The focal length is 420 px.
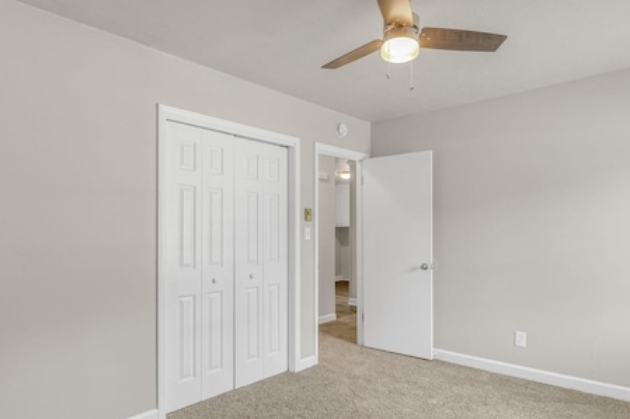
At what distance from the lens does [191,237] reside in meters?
3.12

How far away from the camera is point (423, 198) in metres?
4.23

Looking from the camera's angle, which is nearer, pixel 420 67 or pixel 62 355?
pixel 62 355

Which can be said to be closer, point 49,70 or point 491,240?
point 49,70

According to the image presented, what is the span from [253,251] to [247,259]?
0.09 m

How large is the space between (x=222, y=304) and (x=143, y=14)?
6.89 ft

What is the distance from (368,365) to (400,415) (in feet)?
3.54

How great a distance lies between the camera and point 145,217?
2739 mm

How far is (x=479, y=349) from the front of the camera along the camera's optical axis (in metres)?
3.93

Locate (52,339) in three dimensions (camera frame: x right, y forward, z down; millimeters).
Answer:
(-1481, 2290, 741)

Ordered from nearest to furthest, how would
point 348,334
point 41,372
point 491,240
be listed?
point 41,372, point 491,240, point 348,334

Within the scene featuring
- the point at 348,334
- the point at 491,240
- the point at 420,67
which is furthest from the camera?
the point at 348,334

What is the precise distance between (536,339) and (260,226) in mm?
2602

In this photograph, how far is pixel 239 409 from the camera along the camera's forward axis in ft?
9.78

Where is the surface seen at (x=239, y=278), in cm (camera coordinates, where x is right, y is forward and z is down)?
(-63, 344, 58)

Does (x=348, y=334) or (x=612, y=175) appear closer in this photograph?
(x=612, y=175)

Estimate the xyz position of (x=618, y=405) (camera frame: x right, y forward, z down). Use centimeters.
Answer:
(227, 310, 148)

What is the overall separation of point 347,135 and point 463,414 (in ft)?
9.24

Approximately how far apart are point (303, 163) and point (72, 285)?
2.22m

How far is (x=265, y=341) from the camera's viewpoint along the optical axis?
364 centimetres

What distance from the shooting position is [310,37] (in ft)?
8.77

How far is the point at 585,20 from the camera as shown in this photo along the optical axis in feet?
8.21

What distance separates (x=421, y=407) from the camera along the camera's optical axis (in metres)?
3.05
